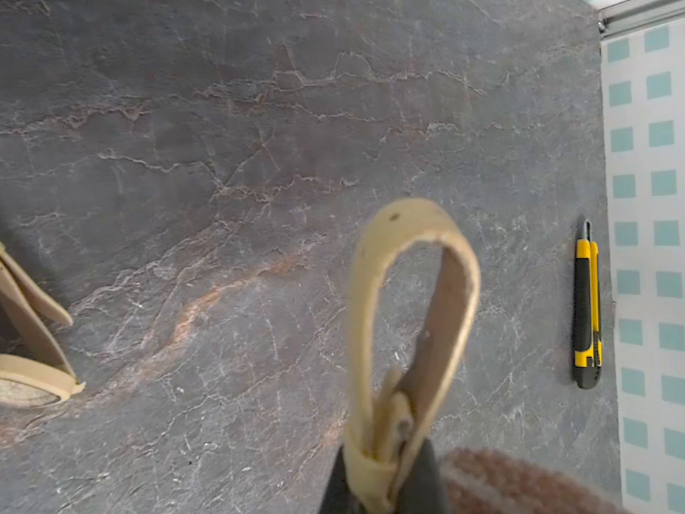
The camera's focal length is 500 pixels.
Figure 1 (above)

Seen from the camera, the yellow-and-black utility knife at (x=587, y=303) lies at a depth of five hundred eight millimetres.
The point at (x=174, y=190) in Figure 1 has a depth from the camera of two hundred forty-eight millimetres.
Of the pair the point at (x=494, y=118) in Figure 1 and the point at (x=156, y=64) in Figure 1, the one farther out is the point at (x=494, y=118) in Figure 1.
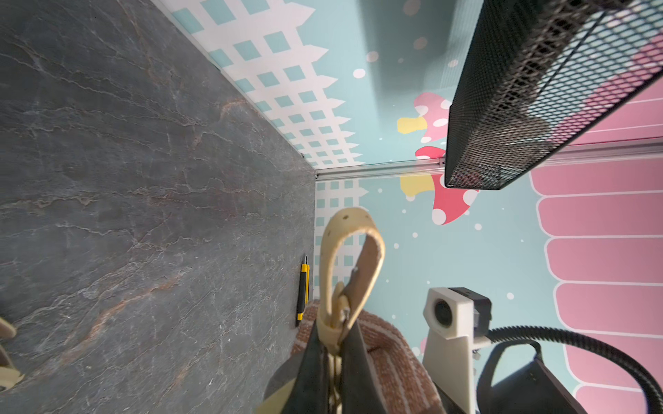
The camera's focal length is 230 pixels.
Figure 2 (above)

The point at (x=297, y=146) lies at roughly six hundred forty-six millimetres from the camera.
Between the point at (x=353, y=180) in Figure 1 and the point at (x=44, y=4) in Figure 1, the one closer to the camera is the point at (x=44, y=4) in Figure 1.
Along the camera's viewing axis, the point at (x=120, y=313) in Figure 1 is two hundred thirty-six millimetres out.
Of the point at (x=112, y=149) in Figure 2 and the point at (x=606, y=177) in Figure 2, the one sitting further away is the point at (x=606, y=177) in Figure 2.
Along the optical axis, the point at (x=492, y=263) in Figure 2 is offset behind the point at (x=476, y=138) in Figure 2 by three hundred eighty-eight millimetres.
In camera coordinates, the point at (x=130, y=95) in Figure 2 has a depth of two hundred twenty-four millimetres.
